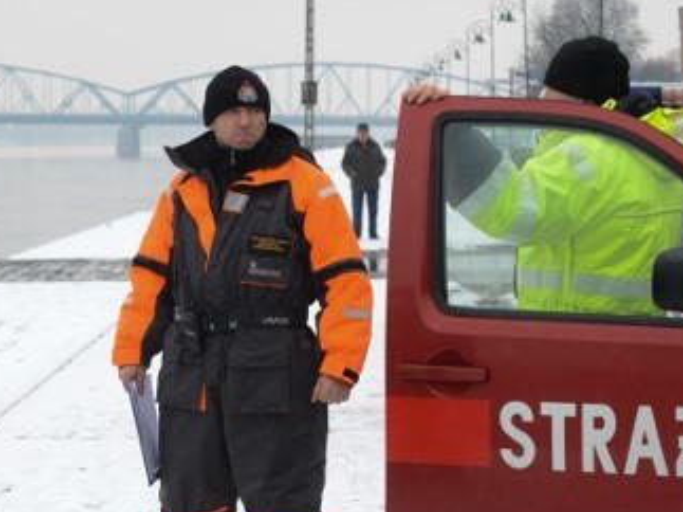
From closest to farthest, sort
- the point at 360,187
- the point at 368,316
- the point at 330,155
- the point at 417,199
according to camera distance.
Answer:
the point at 417,199 < the point at 368,316 < the point at 360,187 < the point at 330,155

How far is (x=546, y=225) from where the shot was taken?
16.1 feet

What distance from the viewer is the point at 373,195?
2880 cm

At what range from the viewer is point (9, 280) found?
20.4 meters

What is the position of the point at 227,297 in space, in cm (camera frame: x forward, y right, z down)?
(580, -32, 12)

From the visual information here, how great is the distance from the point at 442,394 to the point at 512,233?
47 cm

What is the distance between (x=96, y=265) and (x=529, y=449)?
18.7m

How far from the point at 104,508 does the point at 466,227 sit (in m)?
3.60

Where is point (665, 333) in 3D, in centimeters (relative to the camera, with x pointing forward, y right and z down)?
(454, 71, 17)

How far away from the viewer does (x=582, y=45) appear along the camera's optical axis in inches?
222

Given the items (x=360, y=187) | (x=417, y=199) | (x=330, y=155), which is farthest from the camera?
(x=330, y=155)

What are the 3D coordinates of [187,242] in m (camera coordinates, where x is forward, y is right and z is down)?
(5.92, -0.44, -0.04)

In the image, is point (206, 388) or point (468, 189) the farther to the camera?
point (206, 388)

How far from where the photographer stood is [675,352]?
4.52 meters

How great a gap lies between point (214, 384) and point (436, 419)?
4.31ft

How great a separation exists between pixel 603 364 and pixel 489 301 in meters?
0.35

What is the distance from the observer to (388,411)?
186 inches

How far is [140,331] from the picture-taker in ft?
19.7

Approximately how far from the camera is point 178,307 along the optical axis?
5948 millimetres

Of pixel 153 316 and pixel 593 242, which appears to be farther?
pixel 153 316

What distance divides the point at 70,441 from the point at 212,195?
13.4 ft

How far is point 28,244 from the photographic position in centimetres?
3624

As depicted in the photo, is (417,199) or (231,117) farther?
(231,117)
